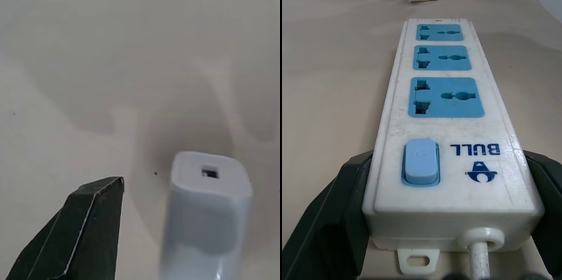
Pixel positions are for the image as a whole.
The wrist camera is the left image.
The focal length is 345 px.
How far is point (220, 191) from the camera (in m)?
0.093
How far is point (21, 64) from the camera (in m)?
0.114
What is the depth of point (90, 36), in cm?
11.0
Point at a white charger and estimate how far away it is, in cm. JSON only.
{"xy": [202, 237], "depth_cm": 9.5}
